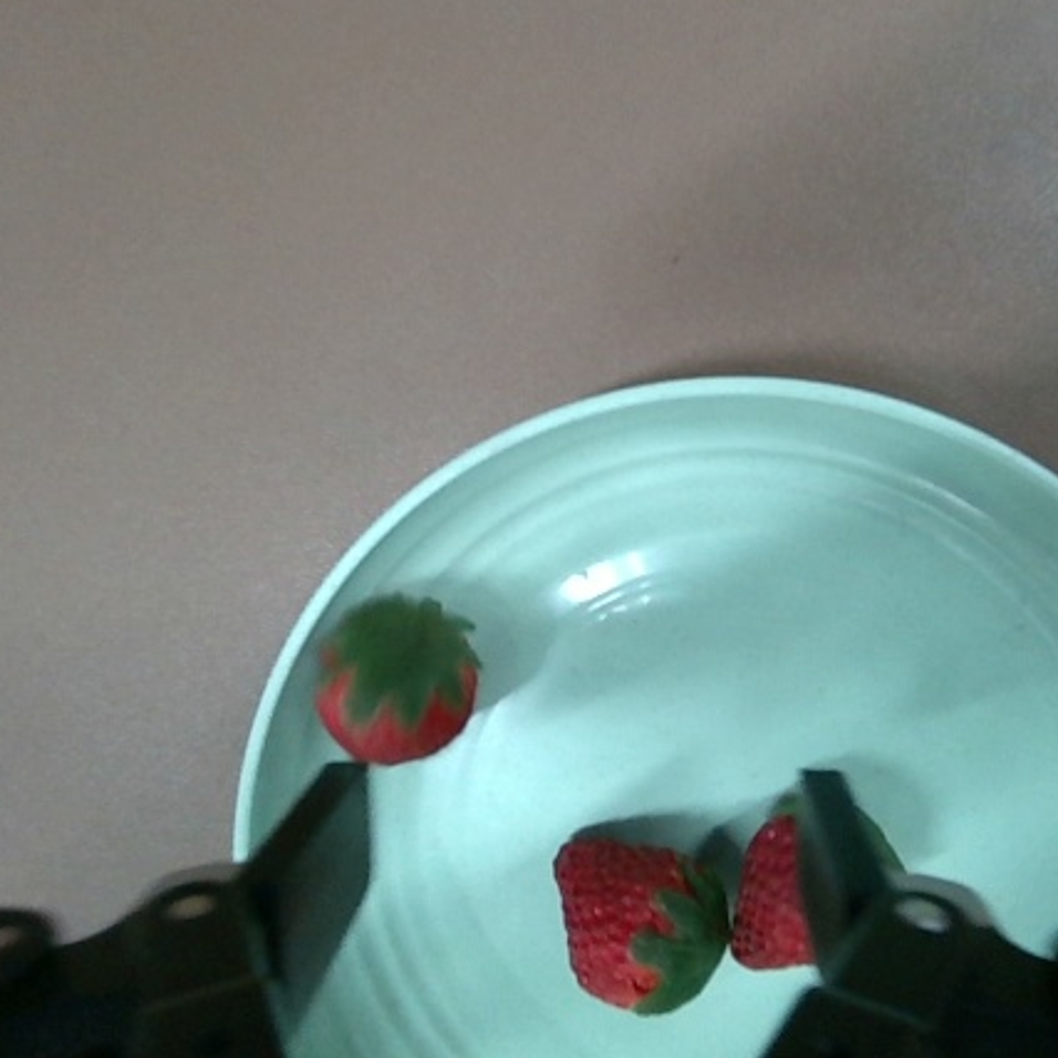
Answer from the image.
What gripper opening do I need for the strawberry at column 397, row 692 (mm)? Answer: 29 millimeters
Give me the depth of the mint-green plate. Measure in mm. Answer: 198 millimeters
